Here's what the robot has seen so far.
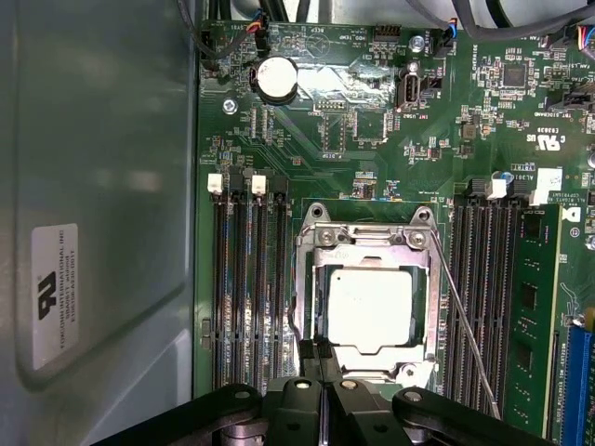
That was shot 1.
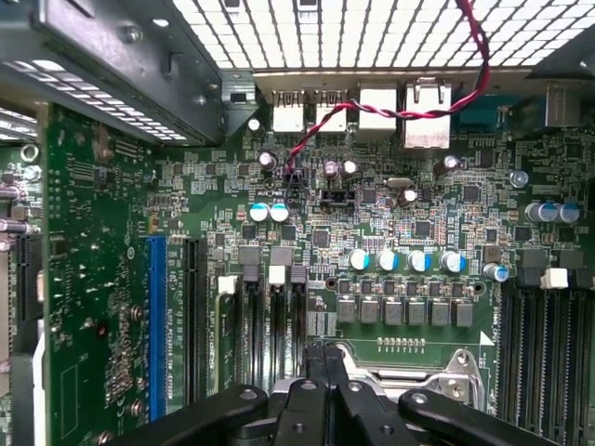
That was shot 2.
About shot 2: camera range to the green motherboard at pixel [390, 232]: 167 millimetres
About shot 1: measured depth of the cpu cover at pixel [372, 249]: 184 millimetres
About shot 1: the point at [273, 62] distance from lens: 181 millimetres
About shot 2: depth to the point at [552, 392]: 162 millimetres
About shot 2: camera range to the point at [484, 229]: 164 millimetres
